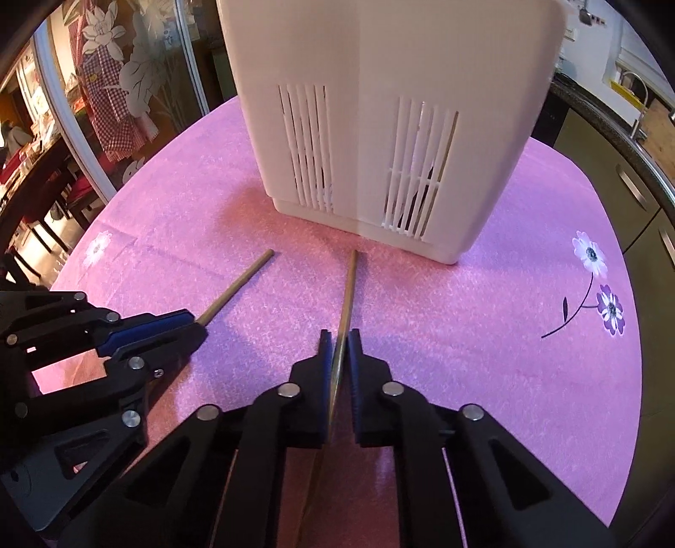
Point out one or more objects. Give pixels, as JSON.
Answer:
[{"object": "glass door", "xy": [105, 84]}]

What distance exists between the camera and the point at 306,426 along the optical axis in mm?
69

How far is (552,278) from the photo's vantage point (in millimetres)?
144

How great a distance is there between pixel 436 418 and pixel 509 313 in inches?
4.02

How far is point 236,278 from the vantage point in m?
0.152

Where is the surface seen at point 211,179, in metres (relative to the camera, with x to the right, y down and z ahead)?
(-0.115, -0.092, 0.209)

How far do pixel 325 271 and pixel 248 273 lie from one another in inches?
1.83

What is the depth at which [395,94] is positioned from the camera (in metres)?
0.077

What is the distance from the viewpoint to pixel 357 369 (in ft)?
0.303

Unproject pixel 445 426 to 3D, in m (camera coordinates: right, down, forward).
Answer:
(0.034, 0.046, 0.066)

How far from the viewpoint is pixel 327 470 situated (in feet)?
0.317

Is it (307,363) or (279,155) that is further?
(279,155)

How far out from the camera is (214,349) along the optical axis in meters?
0.129

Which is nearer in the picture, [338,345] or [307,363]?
[307,363]

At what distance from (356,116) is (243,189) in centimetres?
13.4

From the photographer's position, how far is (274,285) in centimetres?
14.9

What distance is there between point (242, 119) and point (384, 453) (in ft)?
1.215

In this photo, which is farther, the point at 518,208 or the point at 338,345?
the point at 518,208
